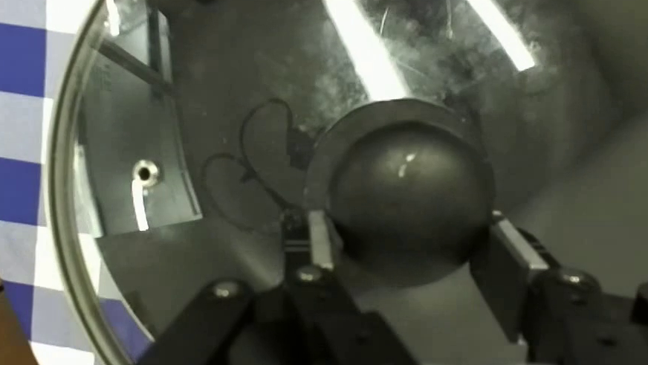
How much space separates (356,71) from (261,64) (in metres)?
0.036

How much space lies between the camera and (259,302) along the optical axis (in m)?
0.122

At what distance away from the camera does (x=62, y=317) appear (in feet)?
1.168

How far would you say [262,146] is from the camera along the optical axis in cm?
21.0

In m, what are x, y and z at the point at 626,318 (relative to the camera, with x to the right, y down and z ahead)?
(0.066, 0.030, 0.122)

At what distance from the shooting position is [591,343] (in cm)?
9.8

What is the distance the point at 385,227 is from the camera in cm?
15.6

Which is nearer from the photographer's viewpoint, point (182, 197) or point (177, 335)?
point (177, 335)

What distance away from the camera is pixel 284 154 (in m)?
0.209

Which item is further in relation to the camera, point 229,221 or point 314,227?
point 229,221

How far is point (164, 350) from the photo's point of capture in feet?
0.324

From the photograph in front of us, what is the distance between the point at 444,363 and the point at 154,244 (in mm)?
120

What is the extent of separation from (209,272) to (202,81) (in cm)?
7.4

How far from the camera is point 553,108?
0.207 m

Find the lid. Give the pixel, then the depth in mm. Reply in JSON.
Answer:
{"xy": [272, 59], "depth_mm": 207}

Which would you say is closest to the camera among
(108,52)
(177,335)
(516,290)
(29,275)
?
(177,335)

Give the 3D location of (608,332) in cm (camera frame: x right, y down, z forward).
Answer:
(5.2, 2.7, 10.1)

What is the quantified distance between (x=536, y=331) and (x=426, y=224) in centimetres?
4.1
